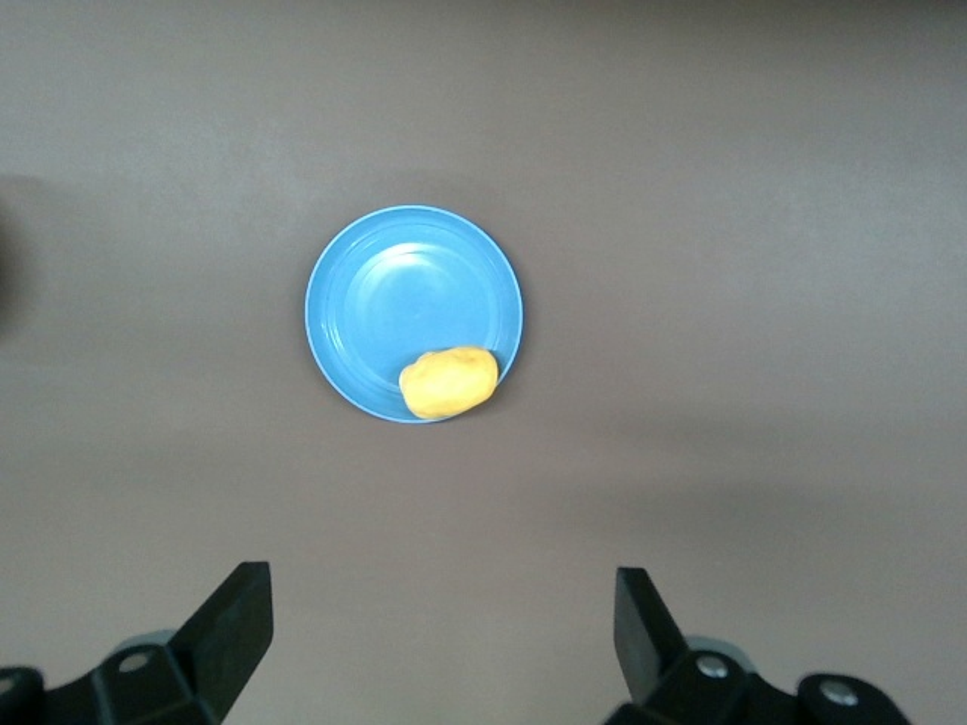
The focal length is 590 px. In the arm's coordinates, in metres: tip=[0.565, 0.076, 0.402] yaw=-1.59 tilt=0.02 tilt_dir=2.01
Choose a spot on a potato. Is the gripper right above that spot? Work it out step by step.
Potato: pixel (449, 382)
Spot straight below the gripper: (477, 382)
Gap right in the image ≈ -0.025 m
Gap up in the image ≈ 0.002 m
Image right, in the arm's axes = (cos(yaw), sin(yaw)) = (cos(-1.59), sin(-1.59)) = (-0.019, -1.000)
Image up, in the arm's axes = (-sin(yaw), cos(yaw)) = (1.000, -0.019)
Move = gap right * image right + gap up * image up = -0.025 * (-0.019, -1.000) + 0.002 * (1.000, -0.019) = (0.002, 0.025) m
Target = tip + move = (0.565, 0.076) + (0.002, 0.025) = (0.567, 0.101) m
Length of the move = sqrt(0.002^2 + 0.025^2) = 0.025 m
Lined up (within 0.02 m)? 0.025 >= 0.02, so no
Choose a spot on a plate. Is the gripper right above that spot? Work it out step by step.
Plate: pixel (395, 302)
Spot straight below the gripper: (477, 382)
Gap right in the image ≈ -0.078 m
Gap up in the image ≈ 0.071 m
Image right, in the arm's axes = (cos(yaw), sin(yaw)) = (cos(-1.59), sin(-1.59)) = (-0.019, -1.000)
Image up, in the arm's axes = (-sin(yaw), cos(yaw)) = (1.000, -0.019)
Move = gap right * image right + gap up * image up = -0.078 * (-0.019, -1.000) + 0.071 * (1.000, -0.019) = (0.072, 0.077) m
Target = tip + move = (0.565, 0.076) + (0.072, 0.077) = (0.637, 0.153) m
Length of the move = sqrt(0.072^2 + 0.077^2) = 0.105 m
Lined up (within 0.02 m)? 0.105 >= 0.02, so no
